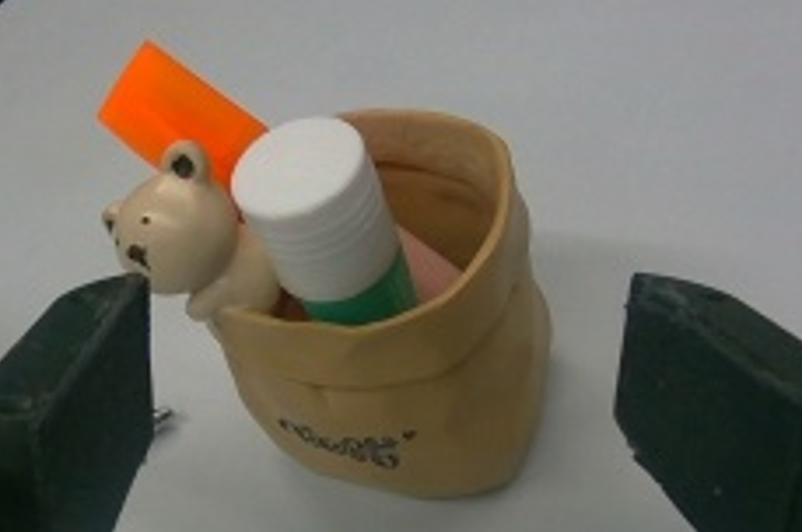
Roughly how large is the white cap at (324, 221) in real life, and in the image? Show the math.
Physical size ≈ 3.4 cm
Endpoints: (277, 128), (359, 290)
Size in pixels = √((359 − 277)² + (290 − 128)²) = 182 px
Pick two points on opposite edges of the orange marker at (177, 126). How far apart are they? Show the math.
Physical size ≈ 2.2 cm
Endpoints: (150, 163), (208, 84)
Size in pixels = √((208 − 150)² + (163 − 84)²) = 98 px
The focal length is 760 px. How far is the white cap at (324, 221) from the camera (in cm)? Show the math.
Depth = focal length × physical size / size in pixels = 760 × 3.4 / 182 = 14.2 cm
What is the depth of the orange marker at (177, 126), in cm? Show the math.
Depth = focal length × physical size / size in pixels = 760 × 2.2 / 98 = 17.1 cm
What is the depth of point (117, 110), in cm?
16.7
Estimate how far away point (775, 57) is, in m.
0.26
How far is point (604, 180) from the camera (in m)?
0.25
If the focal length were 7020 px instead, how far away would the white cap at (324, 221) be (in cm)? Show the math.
Depth = focal length × physical size / size in pixels = 7020 × 3.4 / 182 = 131.1 cm
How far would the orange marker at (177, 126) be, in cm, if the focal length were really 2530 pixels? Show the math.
Depth = focal length × physical size / size in pixels = 2530 × 2.2 / 98 = 56.8 cm
